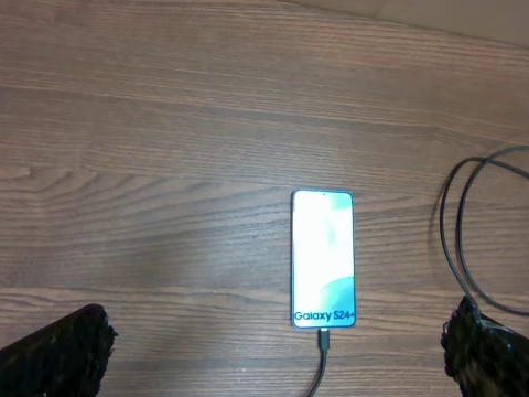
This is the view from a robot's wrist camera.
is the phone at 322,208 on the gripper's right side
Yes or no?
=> Yes
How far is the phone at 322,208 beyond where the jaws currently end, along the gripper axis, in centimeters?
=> 30.6 centimeters
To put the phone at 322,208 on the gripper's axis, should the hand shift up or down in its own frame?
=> Down
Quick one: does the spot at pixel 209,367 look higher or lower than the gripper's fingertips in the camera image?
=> Lower
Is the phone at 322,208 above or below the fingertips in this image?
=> Above
